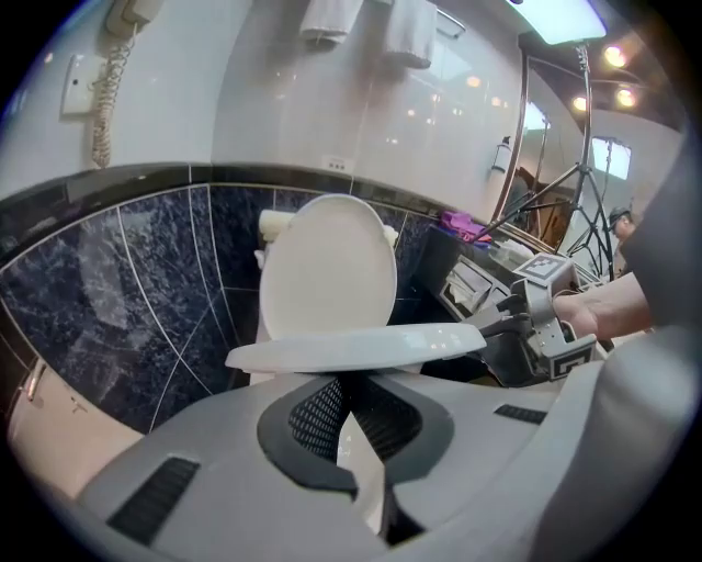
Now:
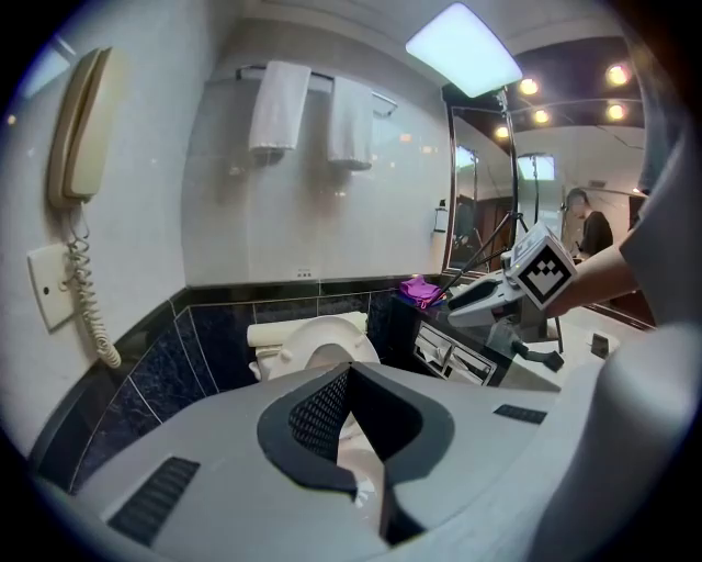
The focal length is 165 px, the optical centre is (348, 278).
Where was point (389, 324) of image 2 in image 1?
[421, 257]
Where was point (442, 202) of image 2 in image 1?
[506, 139]
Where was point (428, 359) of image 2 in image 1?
[457, 300]
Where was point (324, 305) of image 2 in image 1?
hidden
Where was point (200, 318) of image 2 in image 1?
[217, 200]
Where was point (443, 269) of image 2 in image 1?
[493, 219]
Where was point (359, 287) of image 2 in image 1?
[395, 198]
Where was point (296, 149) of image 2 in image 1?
[350, 45]
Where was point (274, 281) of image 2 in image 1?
[302, 167]
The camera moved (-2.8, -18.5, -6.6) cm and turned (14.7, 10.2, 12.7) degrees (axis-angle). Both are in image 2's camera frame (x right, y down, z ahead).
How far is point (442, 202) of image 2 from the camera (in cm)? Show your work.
In image 1: (506, 139)
Lens distortion: too large to triangulate
Estimated depth: about 70.8 cm
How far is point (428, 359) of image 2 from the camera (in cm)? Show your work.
In image 1: (457, 300)
Lens distortion: too large to triangulate
Estimated depth: about 54.1 cm
